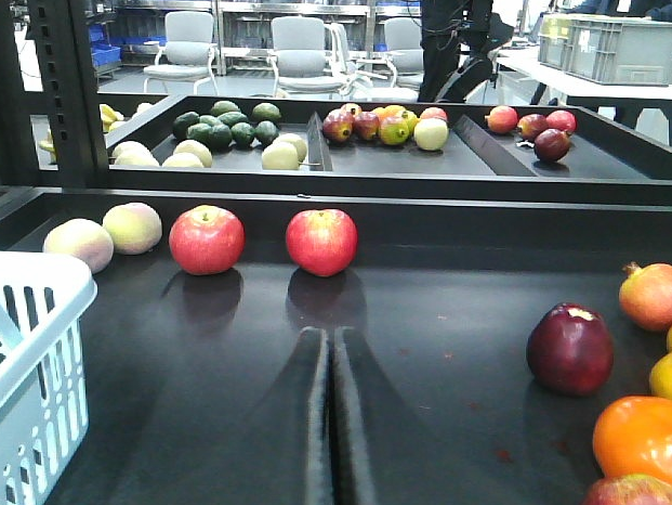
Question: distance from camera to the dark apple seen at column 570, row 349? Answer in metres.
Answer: 0.500m

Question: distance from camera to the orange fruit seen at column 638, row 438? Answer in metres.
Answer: 0.404m

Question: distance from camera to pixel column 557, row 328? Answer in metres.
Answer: 0.509m

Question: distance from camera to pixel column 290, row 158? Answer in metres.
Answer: 1.047m

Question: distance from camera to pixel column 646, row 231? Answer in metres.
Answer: 0.828m

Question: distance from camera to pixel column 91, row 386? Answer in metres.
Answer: 0.523m

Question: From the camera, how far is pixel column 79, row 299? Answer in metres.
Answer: 0.384m

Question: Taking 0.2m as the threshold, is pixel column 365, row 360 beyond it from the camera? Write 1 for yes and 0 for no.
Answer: 0

